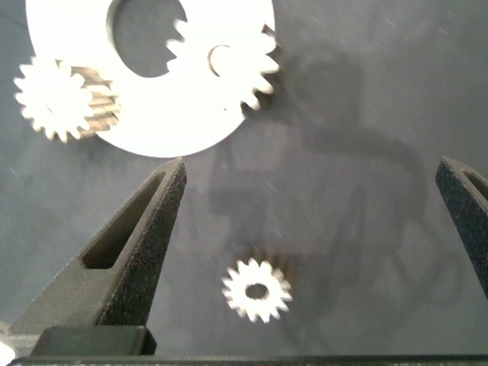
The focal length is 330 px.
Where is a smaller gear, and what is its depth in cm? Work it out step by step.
Location: (67, 98)
Opposite edges: (58, 136), (73, 66)
Size in the image = √((73 − 58)² + (136 − 66)²) = 72 px
Real size ≈ 3.8 cm
Distance from the camera = focal length × real size ÷ size in the image = 330 × 3.8 ÷ 72 = 17.4 cm
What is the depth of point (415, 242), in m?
0.20
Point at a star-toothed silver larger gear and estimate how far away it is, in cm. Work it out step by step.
Location: (223, 61)
Opposite edges: (213, 92), (230, 26)
Size in the image = √((230 − 213)² + (92 − 26)²) = 68 px
Real size ≈ 3.5 cm
Distance from the camera = focal length × real size ÷ size in the image = 330 × 3.5 ÷ 68 = 17.0 cm
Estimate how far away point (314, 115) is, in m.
0.19
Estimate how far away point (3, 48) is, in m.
0.20
